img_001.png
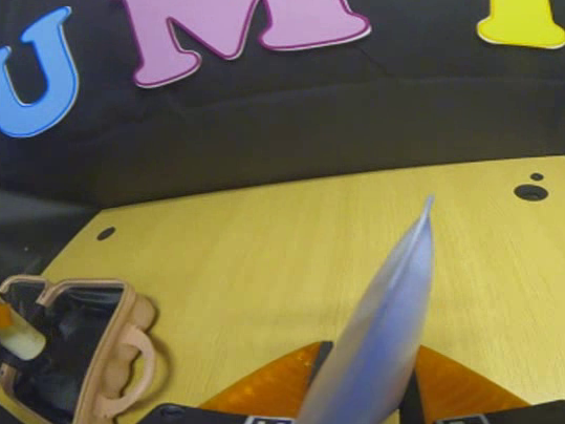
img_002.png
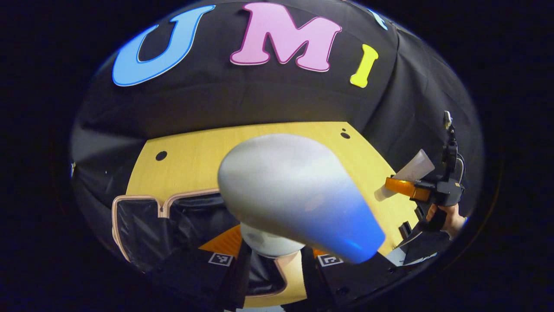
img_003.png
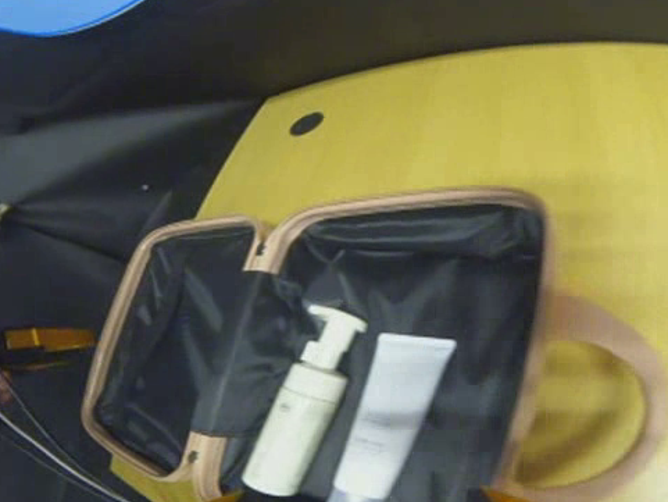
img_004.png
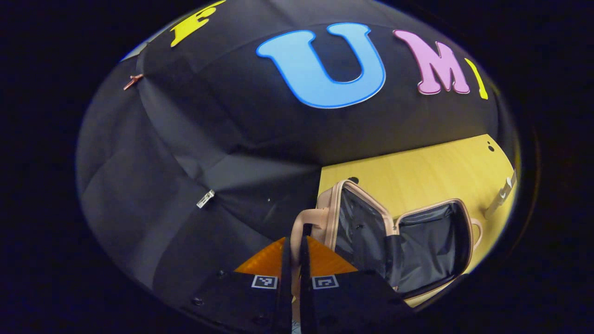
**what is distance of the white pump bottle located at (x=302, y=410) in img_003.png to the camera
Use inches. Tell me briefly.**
Maybe 11.9 inches.

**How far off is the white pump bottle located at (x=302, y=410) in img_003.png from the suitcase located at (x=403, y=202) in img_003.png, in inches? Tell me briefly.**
The distance is about 7.7 inches.

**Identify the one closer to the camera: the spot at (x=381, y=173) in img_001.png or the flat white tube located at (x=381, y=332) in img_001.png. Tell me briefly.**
That's the flat white tube located at (x=381, y=332) in img_001.png.

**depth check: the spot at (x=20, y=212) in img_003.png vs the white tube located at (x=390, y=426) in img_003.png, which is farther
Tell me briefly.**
My answer is the spot at (x=20, y=212) in img_003.png.

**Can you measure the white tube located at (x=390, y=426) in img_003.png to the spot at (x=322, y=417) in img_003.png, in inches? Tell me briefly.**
2.5 inches

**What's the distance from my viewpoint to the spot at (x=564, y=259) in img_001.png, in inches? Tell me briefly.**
10.5 inches or so.

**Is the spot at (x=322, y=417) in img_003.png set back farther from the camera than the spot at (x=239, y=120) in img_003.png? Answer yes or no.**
no

